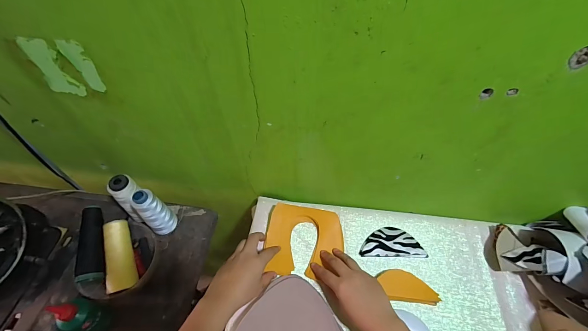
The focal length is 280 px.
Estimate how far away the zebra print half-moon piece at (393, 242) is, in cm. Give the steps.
Endpoints: (359, 252), (427, 252)
Real span ≈ 12.4 cm
Apparent span = 427 - 359 = 68 px
Distance from the camera = focal length × real span / apparent span = 280 × 12.4 / 68 = 51.1 cm
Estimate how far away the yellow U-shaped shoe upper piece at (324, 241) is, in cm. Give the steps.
Endpoints: (264, 242), (343, 241)
Real span ≈ 14.2 cm
Apparent span = √((343 - 264)² + (242 - 241)²) = 79 px
Distance from the camera = focal length × real span / apparent span = 280 × 14.2 / 79 = 50.3 cm
